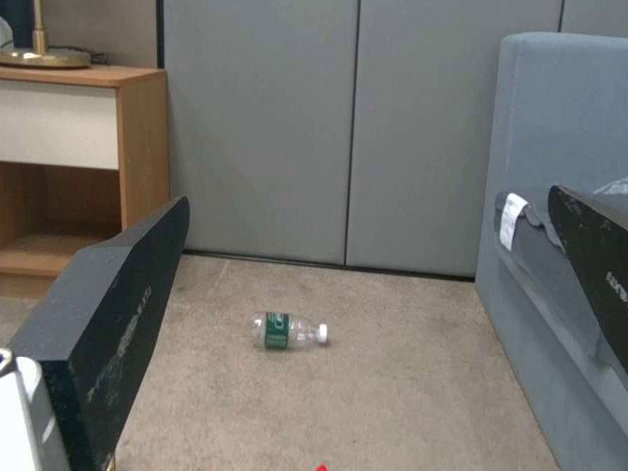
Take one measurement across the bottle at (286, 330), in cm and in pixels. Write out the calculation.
Physical size: about 17.2 cm
Opposite edges: (251, 330), (327, 330)
Size in the image = 327 - 251 = 76 px
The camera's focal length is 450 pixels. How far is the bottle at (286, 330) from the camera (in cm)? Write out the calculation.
Distance = focal length * physical size / size in the image = 450 * 17.2 / 76 = 101.8 cm
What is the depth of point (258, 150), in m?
1.232
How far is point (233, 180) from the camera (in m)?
1.256
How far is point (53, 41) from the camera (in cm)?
116.4
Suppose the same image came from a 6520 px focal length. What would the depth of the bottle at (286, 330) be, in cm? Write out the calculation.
Distance = focal length * physical size / size in the image = 6520 * 17.2 / 76 = 1475.6 cm
